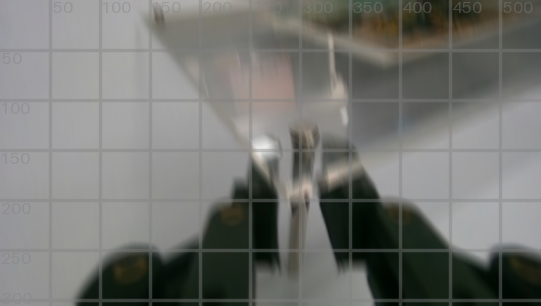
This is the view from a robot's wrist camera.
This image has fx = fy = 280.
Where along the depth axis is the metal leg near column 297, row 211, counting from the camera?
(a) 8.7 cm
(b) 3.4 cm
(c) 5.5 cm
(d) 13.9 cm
a
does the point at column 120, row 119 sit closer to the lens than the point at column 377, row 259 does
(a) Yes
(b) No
b
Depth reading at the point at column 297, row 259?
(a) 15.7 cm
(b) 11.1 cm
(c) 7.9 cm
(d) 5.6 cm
b
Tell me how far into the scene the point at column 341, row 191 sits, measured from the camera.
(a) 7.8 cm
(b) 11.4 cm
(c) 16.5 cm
a
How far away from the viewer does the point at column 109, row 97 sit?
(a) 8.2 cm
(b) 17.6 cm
b
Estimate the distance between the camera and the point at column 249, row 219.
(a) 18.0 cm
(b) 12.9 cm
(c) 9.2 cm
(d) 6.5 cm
d
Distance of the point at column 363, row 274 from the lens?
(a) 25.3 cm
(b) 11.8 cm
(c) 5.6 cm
b
